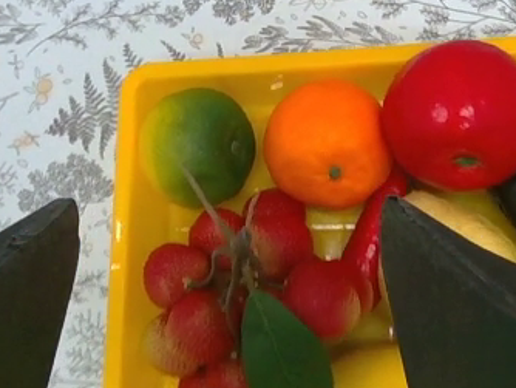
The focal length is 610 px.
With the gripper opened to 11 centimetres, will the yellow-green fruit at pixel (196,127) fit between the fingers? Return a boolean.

true

